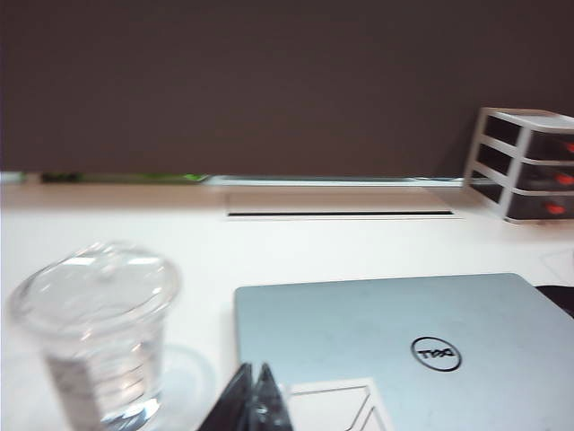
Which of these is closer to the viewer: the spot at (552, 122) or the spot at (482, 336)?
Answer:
That would be the spot at (482, 336).
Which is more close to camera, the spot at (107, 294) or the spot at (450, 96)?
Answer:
The nearer one is the spot at (107, 294).
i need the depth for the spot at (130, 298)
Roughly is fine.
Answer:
Maybe 24 cm.
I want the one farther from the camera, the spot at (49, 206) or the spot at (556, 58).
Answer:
Probably the spot at (556, 58).
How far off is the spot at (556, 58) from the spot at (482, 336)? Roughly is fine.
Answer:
56 cm or so.
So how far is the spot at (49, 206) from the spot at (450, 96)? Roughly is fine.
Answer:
Roughly 65 cm.
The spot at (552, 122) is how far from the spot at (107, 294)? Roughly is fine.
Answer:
It comes to 65 cm.
